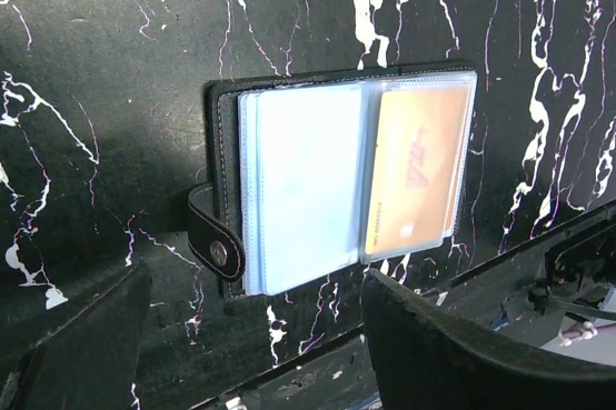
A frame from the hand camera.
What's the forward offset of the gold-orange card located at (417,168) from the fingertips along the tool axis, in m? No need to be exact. 0.09 m
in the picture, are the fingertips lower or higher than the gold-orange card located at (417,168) lower
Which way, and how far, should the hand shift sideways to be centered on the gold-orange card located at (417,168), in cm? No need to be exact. 8 cm to the right
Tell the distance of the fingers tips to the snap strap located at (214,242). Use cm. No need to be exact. 2 cm
